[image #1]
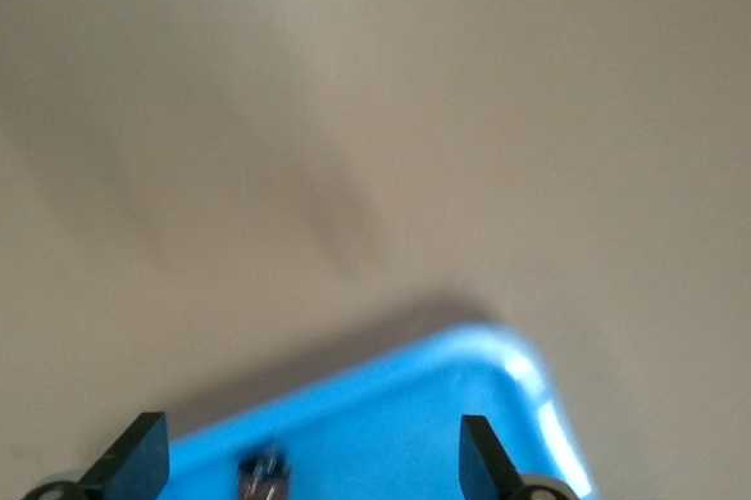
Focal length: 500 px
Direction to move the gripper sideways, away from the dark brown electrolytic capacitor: right.
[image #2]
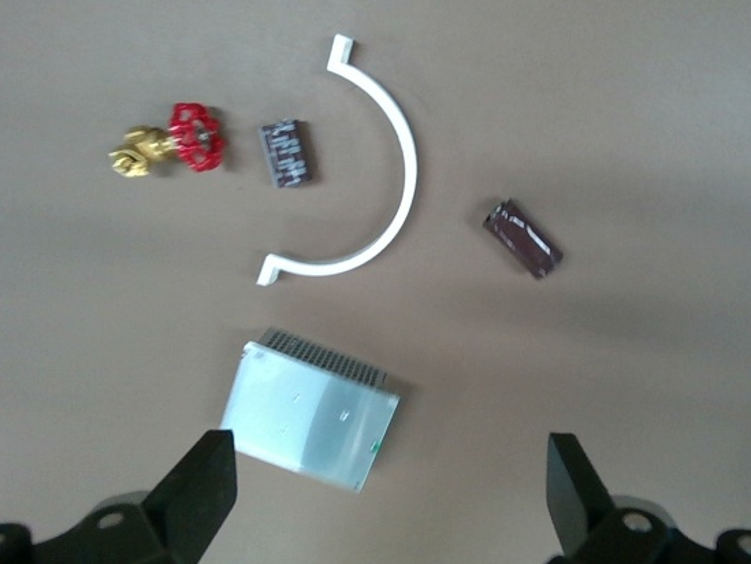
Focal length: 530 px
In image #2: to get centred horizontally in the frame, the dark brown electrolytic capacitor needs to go left.
